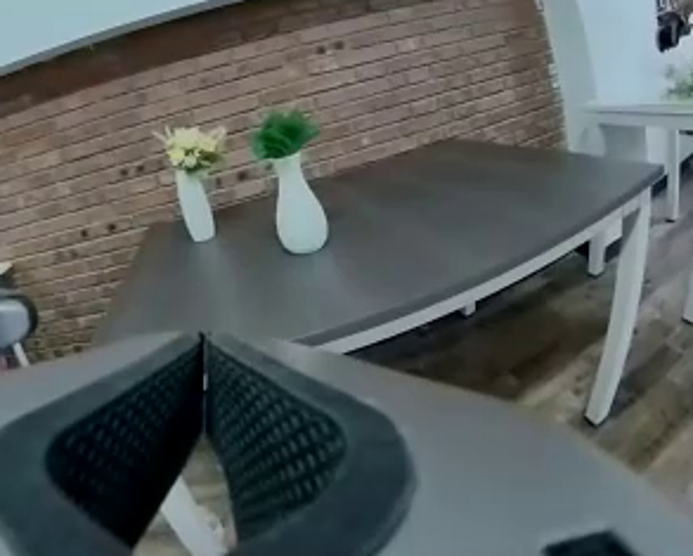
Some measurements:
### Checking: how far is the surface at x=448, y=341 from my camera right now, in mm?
1633

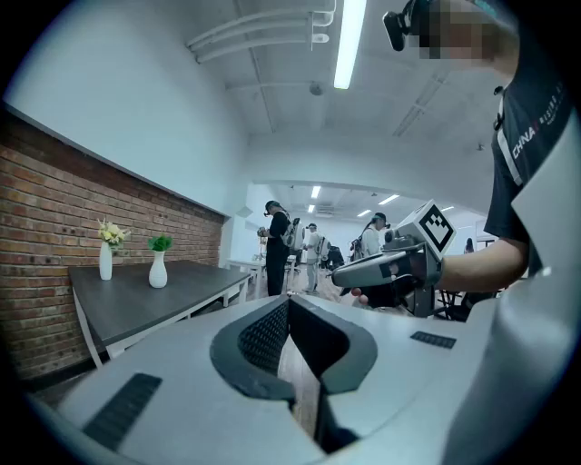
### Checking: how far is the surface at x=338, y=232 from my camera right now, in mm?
5369

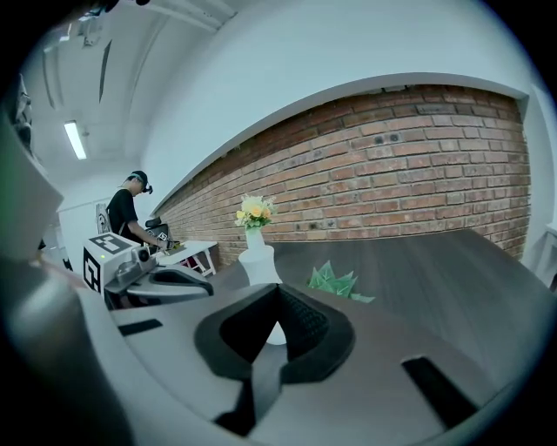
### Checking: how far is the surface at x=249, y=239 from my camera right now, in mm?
531

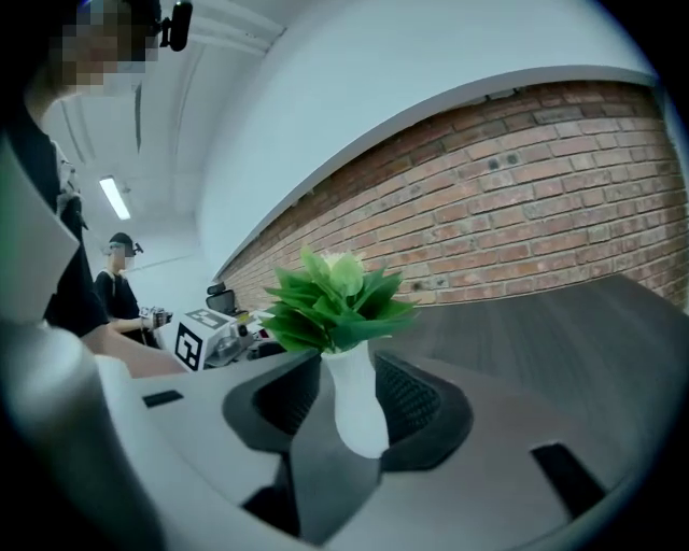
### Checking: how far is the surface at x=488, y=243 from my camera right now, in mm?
440

